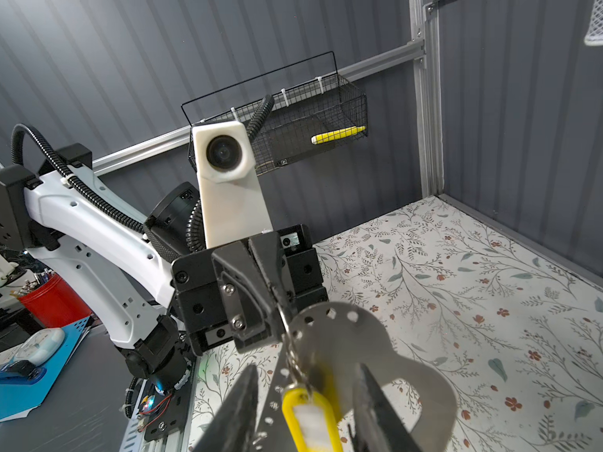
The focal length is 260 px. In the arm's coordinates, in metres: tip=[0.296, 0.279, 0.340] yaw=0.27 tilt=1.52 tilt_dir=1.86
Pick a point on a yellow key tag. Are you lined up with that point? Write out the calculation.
Yellow key tag: pixel (308, 412)
Spot straight below the gripper: (306, 386)
Error right in the image ≈ -0.002 m
Error up in the image ≈ -0.006 m
Image right, in the arm's axes = (cos(yaw), sin(yaw)) = (cos(0.27), sin(0.27)) = (0.964, 0.267)
Image up, in the arm's axes = (-sin(yaw), cos(yaw)) = (-0.267, 0.964)
Move = error right × image right + error up × image up = -0.002 × (0.964, 0.267) + (-0.006) × (-0.267, 0.964) = (0.000, -0.006) m
New position = tip + move = (0.296, 0.279) + (0.000, -0.006) = (0.296, 0.273) m
Length of the move = √(0.000² + (-0.006)²) = 0.006 m
Lined up (within 0.02 m)? 0.006 < 0.02, so yes
